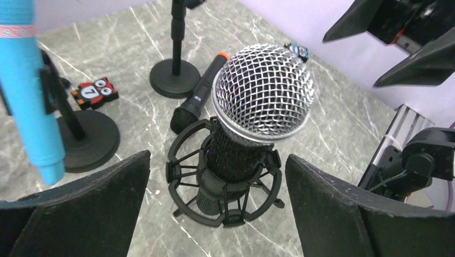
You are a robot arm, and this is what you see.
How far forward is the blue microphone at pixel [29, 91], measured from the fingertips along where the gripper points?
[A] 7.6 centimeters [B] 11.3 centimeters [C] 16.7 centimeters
A
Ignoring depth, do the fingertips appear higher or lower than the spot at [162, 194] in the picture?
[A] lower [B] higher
B
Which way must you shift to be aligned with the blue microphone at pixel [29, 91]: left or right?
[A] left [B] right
A
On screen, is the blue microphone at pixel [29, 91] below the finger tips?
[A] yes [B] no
B
